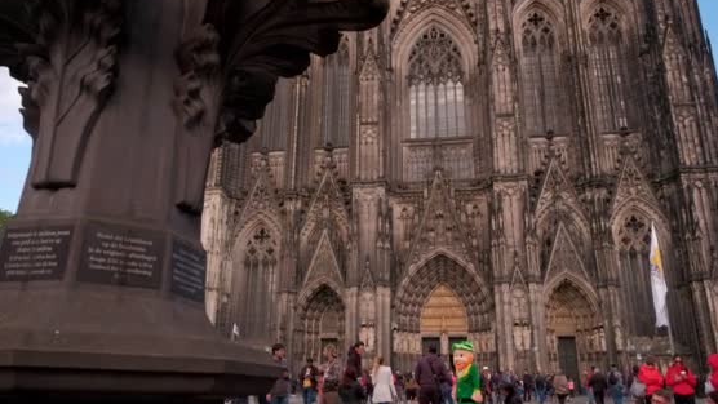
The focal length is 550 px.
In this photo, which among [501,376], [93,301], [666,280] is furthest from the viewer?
[666,280]

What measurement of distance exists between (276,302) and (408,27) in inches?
567

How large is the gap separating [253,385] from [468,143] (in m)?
23.0

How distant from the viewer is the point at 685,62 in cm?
2231

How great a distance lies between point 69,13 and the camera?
3112 millimetres

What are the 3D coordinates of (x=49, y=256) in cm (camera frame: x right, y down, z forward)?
(-161, 28, 291)

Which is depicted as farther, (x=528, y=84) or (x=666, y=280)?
(x=528, y=84)

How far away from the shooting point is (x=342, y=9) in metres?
3.85

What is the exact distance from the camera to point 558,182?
2302 cm

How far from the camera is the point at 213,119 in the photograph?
3.58 metres

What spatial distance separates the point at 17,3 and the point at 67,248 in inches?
67.2

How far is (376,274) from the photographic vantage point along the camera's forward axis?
71.3 ft

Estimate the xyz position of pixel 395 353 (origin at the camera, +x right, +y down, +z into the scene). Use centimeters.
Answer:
(146, 597, 2184)

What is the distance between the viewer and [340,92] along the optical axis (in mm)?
26794

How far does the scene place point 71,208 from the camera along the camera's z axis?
3.02 meters

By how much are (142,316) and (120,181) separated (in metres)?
0.80

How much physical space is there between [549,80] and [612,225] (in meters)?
7.42

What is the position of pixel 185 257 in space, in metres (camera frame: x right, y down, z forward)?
(-1.02, 0.33, 3.28)

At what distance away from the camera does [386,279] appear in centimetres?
2171

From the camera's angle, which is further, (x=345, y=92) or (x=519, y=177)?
(x=345, y=92)

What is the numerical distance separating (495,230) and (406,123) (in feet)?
23.3

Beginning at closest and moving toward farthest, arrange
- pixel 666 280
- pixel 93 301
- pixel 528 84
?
1. pixel 93 301
2. pixel 666 280
3. pixel 528 84

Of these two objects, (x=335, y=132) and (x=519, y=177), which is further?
(x=335, y=132)
